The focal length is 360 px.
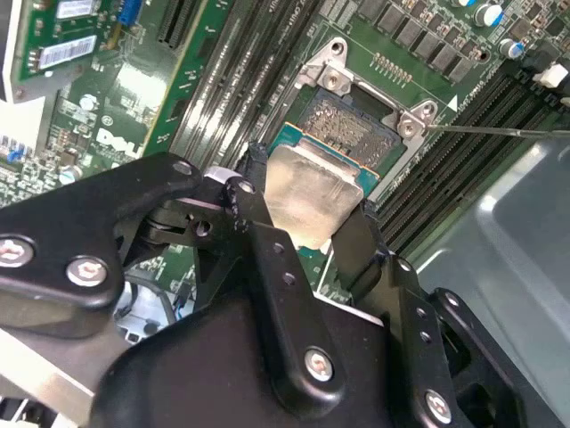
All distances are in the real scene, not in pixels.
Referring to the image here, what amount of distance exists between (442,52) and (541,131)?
73mm

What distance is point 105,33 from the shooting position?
140mm

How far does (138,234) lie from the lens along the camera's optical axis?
96 mm

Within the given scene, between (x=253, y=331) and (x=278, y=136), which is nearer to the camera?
(x=253, y=331)

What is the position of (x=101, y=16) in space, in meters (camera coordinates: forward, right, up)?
(0.129, -0.067, 0.072)

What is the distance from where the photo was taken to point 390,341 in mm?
85

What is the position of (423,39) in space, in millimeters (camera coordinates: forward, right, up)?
(155, 62, 76)

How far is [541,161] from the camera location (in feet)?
0.610

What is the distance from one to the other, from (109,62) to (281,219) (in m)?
0.110

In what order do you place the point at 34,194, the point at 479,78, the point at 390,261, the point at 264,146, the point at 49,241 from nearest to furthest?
the point at 49,241
the point at 390,261
the point at 264,146
the point at 479,78
the point at 34,194

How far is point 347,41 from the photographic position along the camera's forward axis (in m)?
0.160

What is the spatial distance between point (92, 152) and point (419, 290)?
0.176 metres

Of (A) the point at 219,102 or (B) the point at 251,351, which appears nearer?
(B) the point at 251,351

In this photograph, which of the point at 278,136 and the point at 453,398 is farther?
the point at 278,136

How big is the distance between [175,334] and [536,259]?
17.2 centimetres

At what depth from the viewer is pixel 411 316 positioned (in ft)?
0.297

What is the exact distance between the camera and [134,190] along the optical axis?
0.281 ft

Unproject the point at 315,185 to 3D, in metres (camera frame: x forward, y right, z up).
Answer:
(0.143, 0.013, 0.011)

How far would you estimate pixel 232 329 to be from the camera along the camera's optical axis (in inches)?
2.66

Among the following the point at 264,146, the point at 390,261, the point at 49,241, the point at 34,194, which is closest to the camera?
the point at 49,241

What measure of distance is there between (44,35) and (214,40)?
0.068 meters

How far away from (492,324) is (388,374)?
12.1 centimetres

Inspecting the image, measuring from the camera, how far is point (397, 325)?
88 mm
